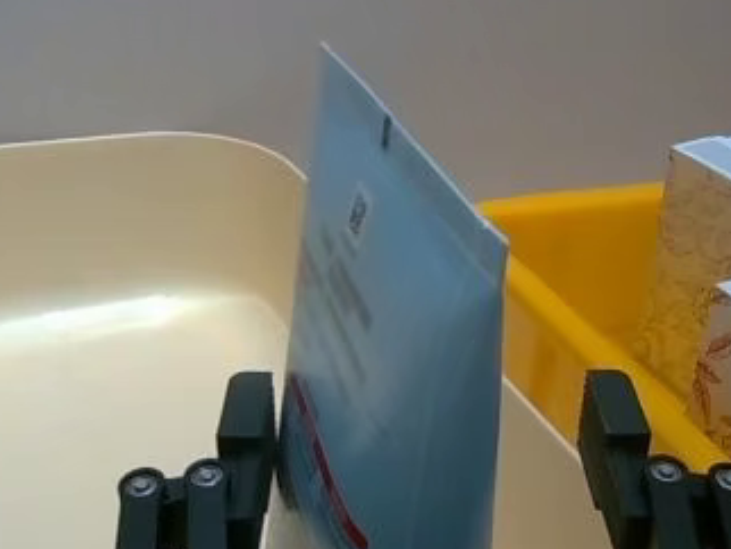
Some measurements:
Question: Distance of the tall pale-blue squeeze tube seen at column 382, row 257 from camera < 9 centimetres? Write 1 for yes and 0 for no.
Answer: 0

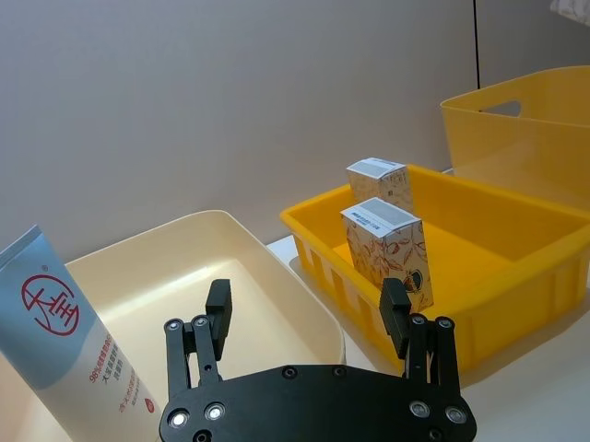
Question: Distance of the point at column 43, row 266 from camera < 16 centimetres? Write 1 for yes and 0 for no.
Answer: 0

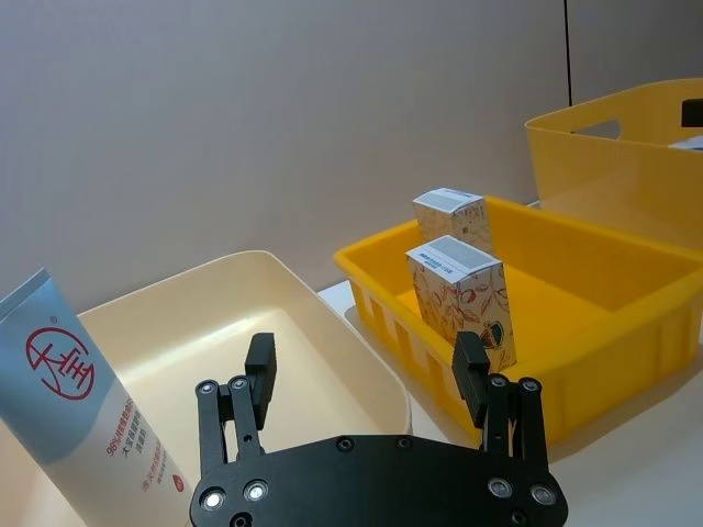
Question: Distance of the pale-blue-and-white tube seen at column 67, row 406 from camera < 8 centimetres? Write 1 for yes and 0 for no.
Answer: 0

